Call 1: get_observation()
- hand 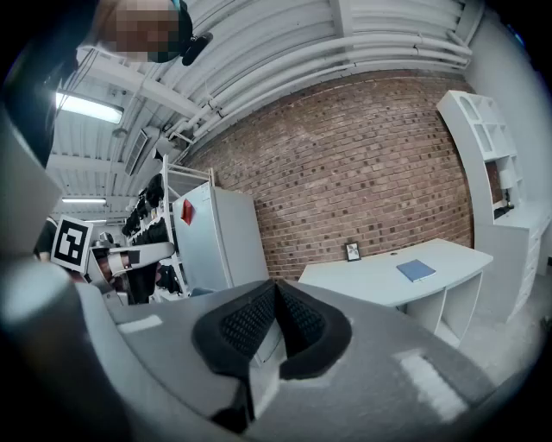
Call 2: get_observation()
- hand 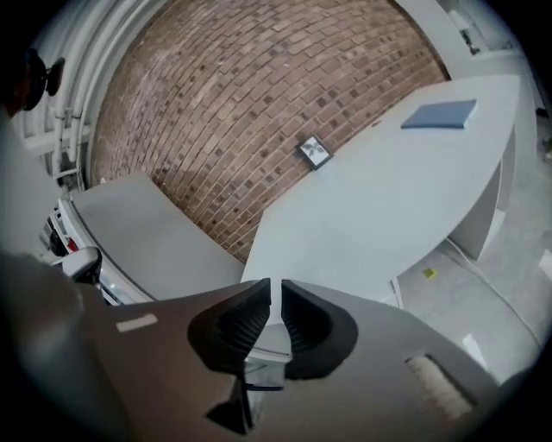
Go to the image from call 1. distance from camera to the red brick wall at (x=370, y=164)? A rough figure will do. 89 centimetres.
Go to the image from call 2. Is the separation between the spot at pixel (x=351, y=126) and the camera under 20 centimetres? No.
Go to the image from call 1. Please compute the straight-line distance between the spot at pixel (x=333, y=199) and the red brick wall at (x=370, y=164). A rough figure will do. 44 centimetres.
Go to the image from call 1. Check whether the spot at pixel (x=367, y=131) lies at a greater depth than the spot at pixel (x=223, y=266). Yes.
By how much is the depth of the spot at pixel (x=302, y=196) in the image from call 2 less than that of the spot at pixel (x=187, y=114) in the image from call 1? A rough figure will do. 71 centimetres.
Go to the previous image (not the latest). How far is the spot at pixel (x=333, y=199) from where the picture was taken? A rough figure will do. 103 centimetres.
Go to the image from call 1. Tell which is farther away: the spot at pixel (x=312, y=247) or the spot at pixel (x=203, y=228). The spot at pixel (x=312, y=247).
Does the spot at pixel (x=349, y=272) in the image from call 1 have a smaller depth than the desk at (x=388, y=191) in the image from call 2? No.
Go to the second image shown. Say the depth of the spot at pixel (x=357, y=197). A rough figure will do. 25 centimetres.
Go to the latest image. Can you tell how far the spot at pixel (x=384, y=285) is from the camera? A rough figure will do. 11 centimetres.
